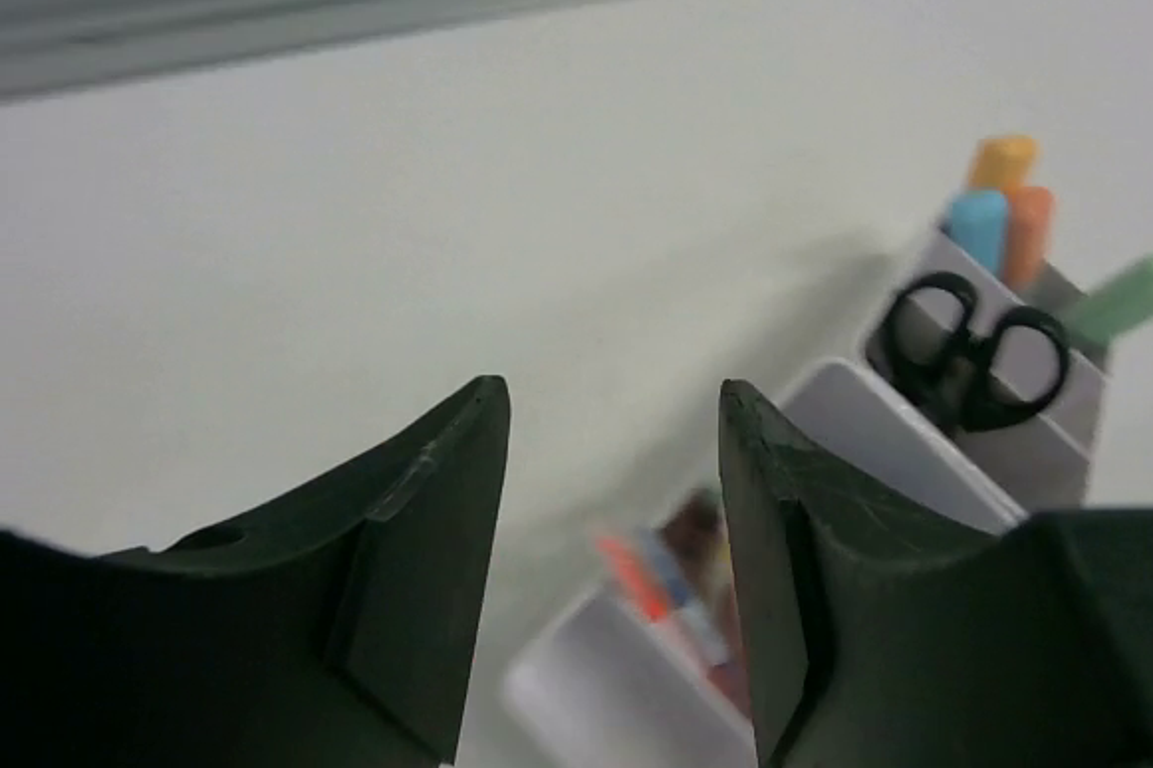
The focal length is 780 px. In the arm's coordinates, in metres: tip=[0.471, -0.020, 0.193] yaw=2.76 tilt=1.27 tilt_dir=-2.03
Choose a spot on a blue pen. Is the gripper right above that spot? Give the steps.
Blue pen: pixel (977, 217)
Spot straight below the gripper: (523, 518)
Error right in the image ≈ 0.166 m
Error up in the image ≈ 0.108 m
Image right, in the arm's axes = (cos(yaw), sin(yaw)) = (cos(2.76), sin(2.76)) = (-0.928, 0.372)
Image up, in the arm's axes = (-sin(yaw), cos(yaw)) = (-0.372, -0.928)
Move = error right × image right + error up × image up = 0.166 × (-0.928, 0.372) + 0.108 × (-0.372, -0.928) = (-0.194, -0.038) m
Goal = tip + move = (0.471, -0.020) + (-0.194, -0.038) = (0.277, -0.058) m
Length of the move = √((-0.194)² + (-0.038)²) = 0.198 m
Lined up (within 0.02 m)? 0.198 ≥ 0.02, so no
